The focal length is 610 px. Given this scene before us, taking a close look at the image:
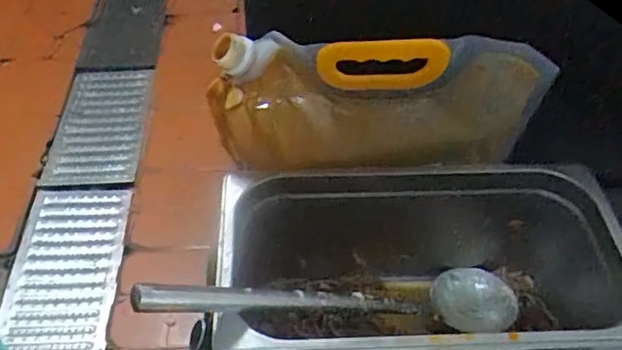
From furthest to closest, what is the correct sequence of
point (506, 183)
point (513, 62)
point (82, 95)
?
point (82, 95) > point (506, 183) > point (513, 62)

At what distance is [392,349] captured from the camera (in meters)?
0.410

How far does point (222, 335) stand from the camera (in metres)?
0.415

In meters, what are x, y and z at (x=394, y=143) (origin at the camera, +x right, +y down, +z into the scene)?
(0.075, -0.028, 0.552)

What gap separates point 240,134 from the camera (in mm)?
558

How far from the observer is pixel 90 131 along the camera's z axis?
7.110ft

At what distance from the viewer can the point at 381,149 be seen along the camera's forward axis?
0.561 m

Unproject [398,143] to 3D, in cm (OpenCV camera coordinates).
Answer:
(7.9, -2.8, 55.2)

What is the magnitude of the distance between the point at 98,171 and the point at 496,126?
69.49 inches

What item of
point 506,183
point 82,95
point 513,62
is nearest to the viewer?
point 513,62

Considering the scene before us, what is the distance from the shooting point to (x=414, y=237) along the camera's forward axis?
0.584 m

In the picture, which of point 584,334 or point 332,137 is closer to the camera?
point 584,334

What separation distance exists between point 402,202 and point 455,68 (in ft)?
0.446

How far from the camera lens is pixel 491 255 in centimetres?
60.0

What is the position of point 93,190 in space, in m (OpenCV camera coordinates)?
(-0.693, 0.051, 1.950)

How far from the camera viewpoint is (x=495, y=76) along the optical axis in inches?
19.25

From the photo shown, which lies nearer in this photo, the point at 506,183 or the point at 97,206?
the point at 506,183

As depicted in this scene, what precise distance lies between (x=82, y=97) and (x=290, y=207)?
6.606ft

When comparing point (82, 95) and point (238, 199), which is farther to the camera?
point (82, 95)

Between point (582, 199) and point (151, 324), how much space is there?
1.271 m

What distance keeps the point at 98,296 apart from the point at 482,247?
1361 mm

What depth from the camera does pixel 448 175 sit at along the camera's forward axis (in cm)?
52.5

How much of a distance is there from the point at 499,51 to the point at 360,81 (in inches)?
4.26
